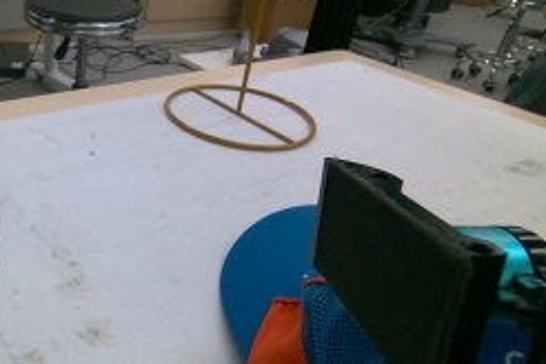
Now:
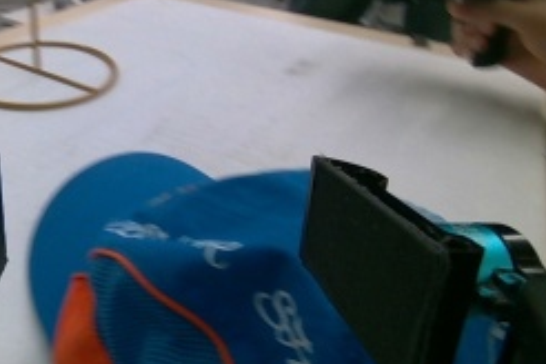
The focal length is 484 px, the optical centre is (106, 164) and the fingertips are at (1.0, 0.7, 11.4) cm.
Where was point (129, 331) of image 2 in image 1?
[344, 355]
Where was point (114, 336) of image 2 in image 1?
[326, 356]
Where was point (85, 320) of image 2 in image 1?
[290, 338]
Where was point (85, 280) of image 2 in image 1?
[292, 304]
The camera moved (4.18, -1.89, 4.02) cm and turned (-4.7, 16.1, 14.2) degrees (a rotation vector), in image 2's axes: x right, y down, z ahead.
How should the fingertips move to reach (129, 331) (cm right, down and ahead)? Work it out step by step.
In image 1: (344, 355)
Lens distortion: small
Without the rotation = (344, 355) rotated by (4.7, -16.1, -14.2) degrees = (219, 254)
Disparity in x = 219 - 129 = 90 px
Pixels from centre = 219 - 106 = 113 px
Depth = (focal length × move right - pixels from centre × move ahead) / disparity = (484 × 4.18 - 113 × 4.02) / 90 = (2023.12 - 454.26) / 90 = 1568.86 / 90 = 17.4 cm
Right of the camera = (x - centre x) × depth / focal length = (129 - 106) × 17.4 / 484 = 0.8 cm
Down from the camera = (y - centre y) × depth / focal length = (331 - 164) × 17.4 / 484 = 6.0 cm
Offset = (right, down, depth) - fingertips = (0.8, 6.0, 17.4) - (1.0, 0.7, 11.4) = (-0.2, 5.3, 6.0) cm
Between the fingers? no
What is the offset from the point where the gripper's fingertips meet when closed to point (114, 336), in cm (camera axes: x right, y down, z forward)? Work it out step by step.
In image 1: (326, 356)
Lens distortion: small
Without the rotation = (326, 356) rotated by (4.7, -16.1, -14.2) degrees = (205, 260)
Disparity in x = 205 - 114 = 91 px
Pixels from centre = 205 - 106 = 99 px
Depth = (focal length × move right - pixels from centre × move ahead) / disparity = (484 × 4.18 - 99 × 4.02) / 91 = (2023.12 - 397.98) / 91 = 1625.14 / 91 = 17.9 cm
Right of the camera = (x - centre x) × depth / focal length = (114 - 106) × 17.9 / 484 = 0.3 cm
Down from the camera = (y - centre y) × depth / focal length = (336 - 164) × 17.9 / 484 = 6.4 cm
Offset = (right, down, depth) - fingertips = (0.3, 6.4, 17.9) - (1.0, 0.7, 11.4) = (-0.7, 5.7, 6.5) cm
Between the fingers? no
